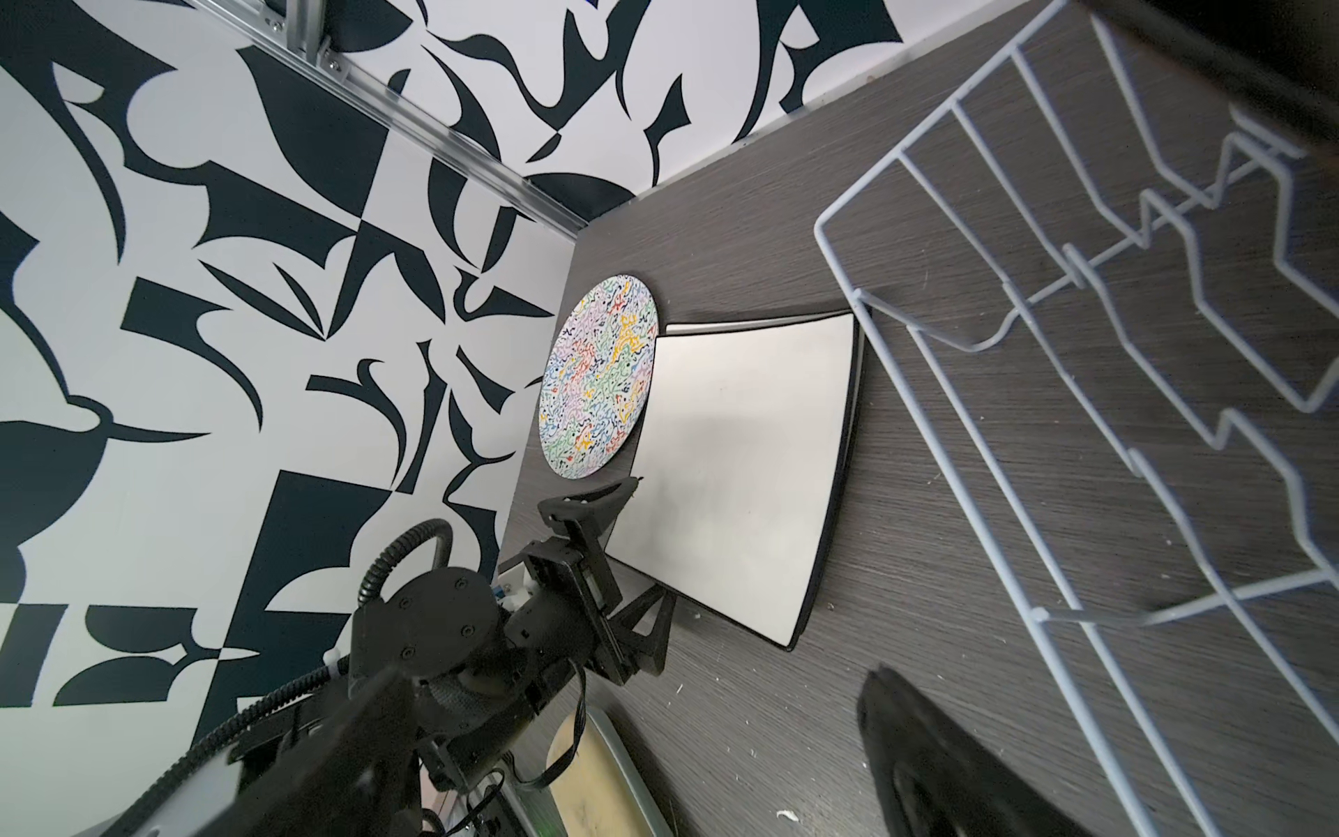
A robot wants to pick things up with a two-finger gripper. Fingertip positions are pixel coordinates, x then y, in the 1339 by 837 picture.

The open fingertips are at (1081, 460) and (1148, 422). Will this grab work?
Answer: Yes

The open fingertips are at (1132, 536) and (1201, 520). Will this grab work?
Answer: No

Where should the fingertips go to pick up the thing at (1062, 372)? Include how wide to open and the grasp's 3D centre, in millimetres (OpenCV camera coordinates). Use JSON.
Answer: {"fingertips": [[1059, 423], [1121, 395]], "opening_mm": 26, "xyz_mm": [227, -7, 236]}

